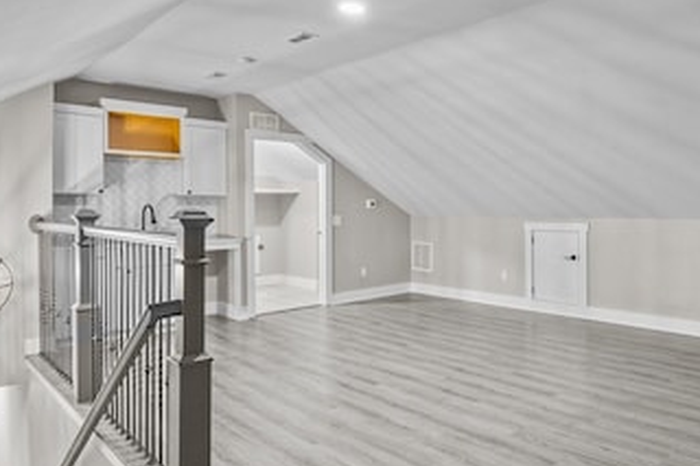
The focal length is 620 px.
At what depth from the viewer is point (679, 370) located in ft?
15.1

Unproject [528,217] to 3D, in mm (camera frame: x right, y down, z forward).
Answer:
(2251, -197, 7417)

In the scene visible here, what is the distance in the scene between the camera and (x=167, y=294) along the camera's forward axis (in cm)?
389

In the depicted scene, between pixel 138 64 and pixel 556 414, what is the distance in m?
4.81

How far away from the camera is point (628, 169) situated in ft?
17.3

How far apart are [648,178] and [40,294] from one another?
5529 millimetres

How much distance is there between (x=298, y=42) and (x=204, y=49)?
0.86 metres

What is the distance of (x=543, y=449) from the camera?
11.0 ft

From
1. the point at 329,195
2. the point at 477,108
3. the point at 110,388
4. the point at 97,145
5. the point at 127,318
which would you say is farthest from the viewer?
the point at 329,195

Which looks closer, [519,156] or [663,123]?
[663,123]

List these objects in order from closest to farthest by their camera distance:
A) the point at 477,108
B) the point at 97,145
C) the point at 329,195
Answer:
the point at 477,108 < the point at 97,145 < the point at 329,195

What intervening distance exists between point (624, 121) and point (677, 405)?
220 centimetres

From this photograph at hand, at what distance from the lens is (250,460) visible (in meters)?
3.51

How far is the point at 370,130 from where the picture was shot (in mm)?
7028

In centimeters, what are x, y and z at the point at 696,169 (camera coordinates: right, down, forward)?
(294, -53, 475)

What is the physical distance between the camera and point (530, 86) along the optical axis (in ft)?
15.9

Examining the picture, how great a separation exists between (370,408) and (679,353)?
289cm

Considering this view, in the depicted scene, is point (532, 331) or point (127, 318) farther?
point (532, 331)

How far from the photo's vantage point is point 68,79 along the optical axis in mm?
6834

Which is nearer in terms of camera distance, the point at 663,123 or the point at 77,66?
the point at 663,123

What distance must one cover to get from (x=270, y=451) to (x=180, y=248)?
1.33 meters

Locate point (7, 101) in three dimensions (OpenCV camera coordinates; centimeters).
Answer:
(-303, -123, 619)

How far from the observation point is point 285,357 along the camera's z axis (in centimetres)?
571
